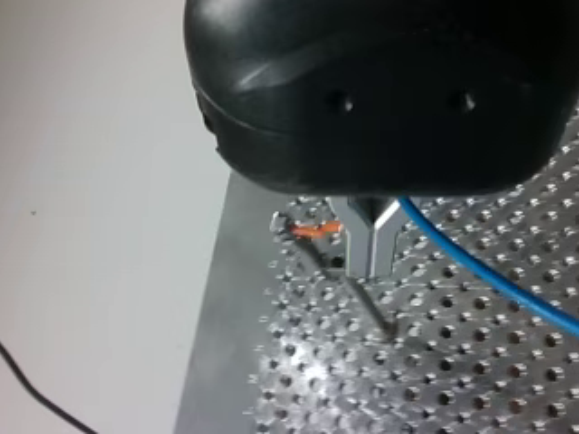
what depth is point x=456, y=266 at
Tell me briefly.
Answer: The z-distance from the camera to point x=456, y=266 is 35.3 cm.
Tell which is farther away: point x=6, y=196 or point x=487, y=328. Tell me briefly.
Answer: Of point x=6, y=196 and point x=487, y=328, the one with the larger depth is point x=6, y=196.
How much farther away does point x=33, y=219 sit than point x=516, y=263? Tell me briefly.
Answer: With point x=516, y=263 set to zero depth, point x=33, y=219 sits at 104.7 cm.
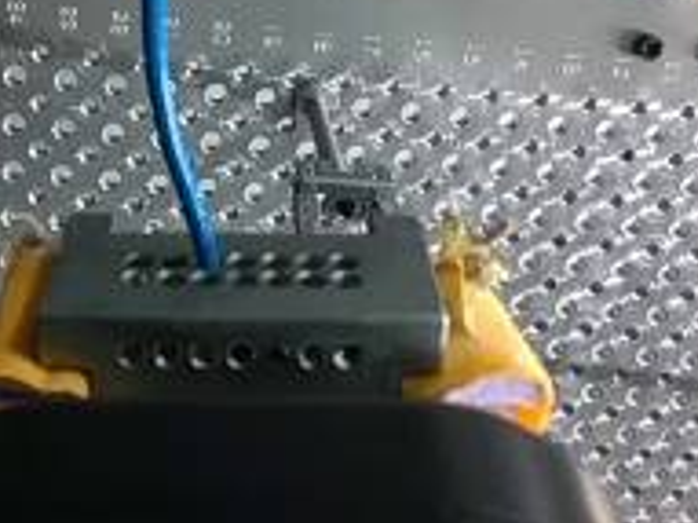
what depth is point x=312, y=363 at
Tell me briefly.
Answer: The z-distance from the camera to point x=312, y=363 is 11.5 cm.
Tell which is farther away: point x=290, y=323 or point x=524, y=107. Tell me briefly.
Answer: Of point x=290, y=323 and point x=524, y=107, the one with the larger depth is point x=524, y=107.
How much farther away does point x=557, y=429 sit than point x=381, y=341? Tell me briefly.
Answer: With point x=381, y=341 set to zero depth, point x=557, y=429 sits at 40.1 cm.
